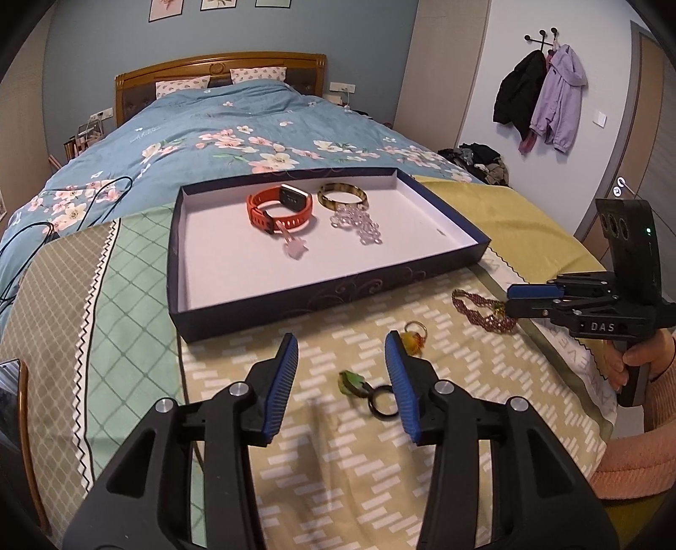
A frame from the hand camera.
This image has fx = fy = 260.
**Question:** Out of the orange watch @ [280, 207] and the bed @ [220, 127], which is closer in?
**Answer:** The orange watch, by the look of it.

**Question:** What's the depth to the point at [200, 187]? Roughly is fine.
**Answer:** I'd estimate 25 cm.

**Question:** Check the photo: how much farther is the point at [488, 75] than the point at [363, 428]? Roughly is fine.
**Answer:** Around 115 cm, I think.

